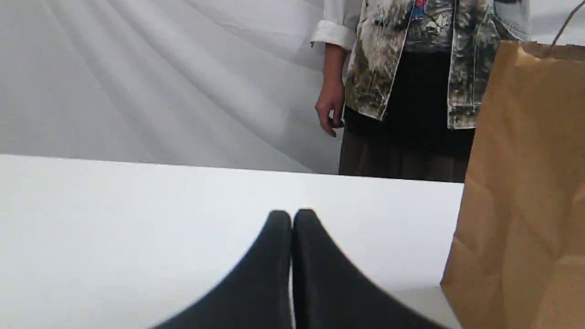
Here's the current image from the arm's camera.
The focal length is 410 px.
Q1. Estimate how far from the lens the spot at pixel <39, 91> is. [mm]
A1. 969 millimeters

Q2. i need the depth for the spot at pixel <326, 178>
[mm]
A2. 684 millimeters

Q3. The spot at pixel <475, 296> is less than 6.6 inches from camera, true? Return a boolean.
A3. false

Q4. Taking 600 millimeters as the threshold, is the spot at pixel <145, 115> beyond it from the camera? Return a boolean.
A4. true

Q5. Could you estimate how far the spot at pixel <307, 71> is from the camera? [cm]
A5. 108 centimeters

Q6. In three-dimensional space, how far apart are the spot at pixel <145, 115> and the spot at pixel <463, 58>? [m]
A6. 0.74 meters

